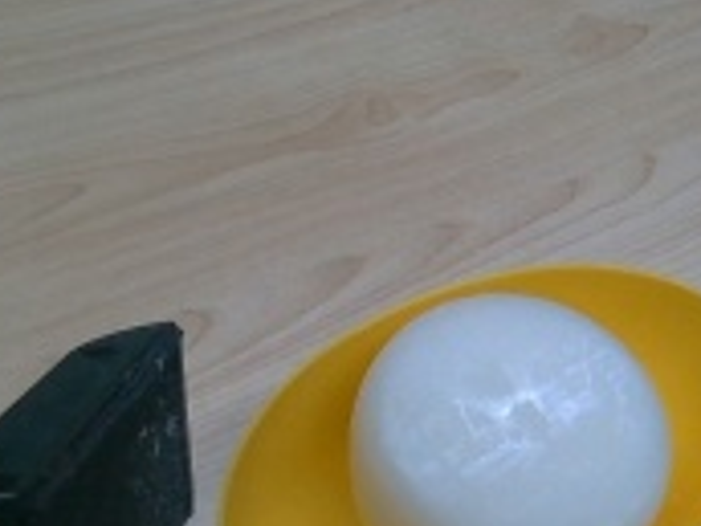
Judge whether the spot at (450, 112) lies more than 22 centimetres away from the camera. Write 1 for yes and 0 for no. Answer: 1
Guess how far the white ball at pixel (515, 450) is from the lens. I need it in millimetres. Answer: ~166 millimetres
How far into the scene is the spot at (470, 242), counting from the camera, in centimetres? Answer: ~28.4 centimetres
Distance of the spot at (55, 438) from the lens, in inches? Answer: ~2.9 inches
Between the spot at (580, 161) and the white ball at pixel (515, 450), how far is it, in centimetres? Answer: ~16.9 centimetres
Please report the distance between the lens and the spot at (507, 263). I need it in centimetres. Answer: ~27.9 centimetres
